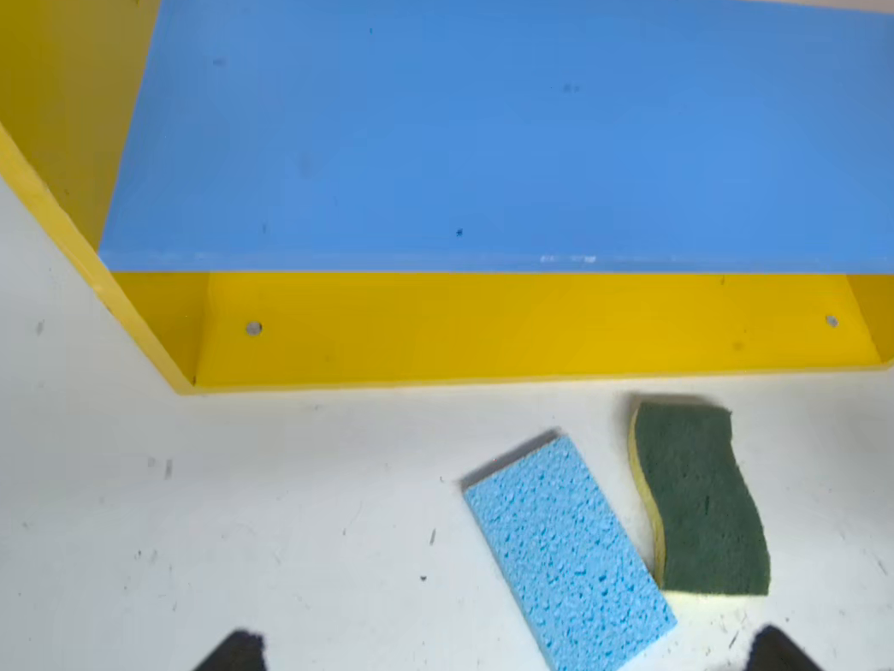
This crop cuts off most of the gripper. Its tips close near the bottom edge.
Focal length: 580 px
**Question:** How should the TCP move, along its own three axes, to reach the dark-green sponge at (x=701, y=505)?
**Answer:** 12.4 centimeters right, 16.6 centimeters down, 20.9 centimeters forward

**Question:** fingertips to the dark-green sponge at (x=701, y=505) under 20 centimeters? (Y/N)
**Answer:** N

